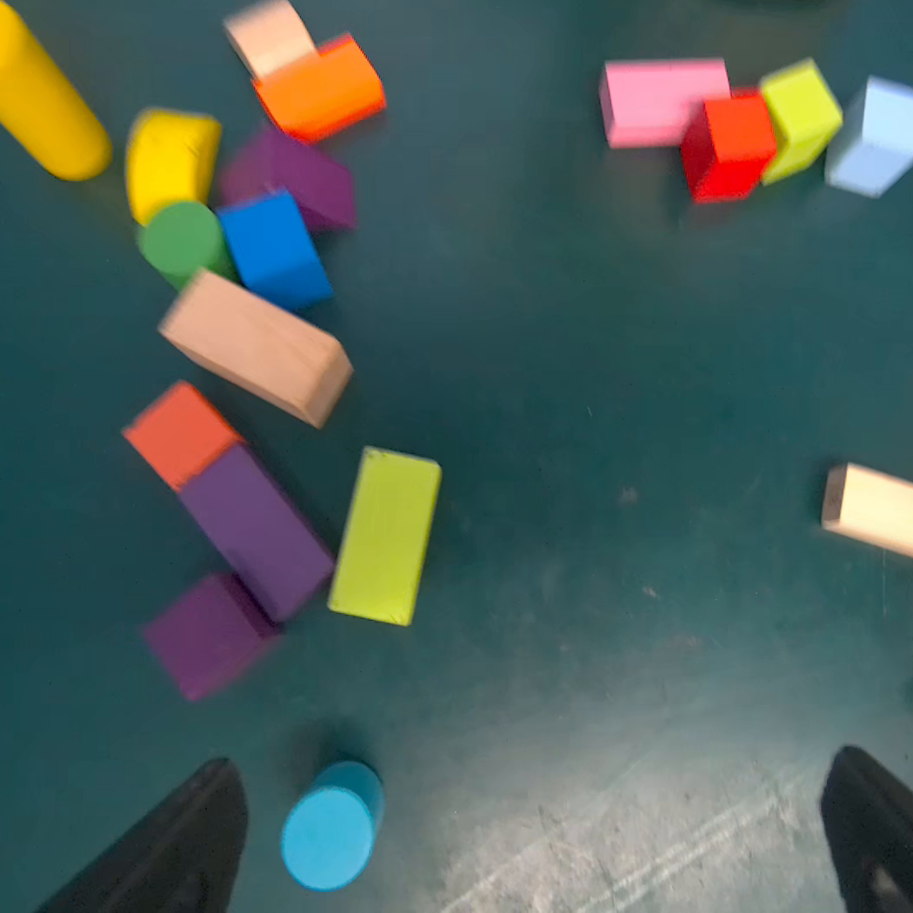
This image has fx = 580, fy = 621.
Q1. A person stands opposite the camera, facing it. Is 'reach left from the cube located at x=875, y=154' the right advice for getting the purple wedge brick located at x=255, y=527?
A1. no

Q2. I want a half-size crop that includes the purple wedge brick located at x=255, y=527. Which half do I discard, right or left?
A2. right

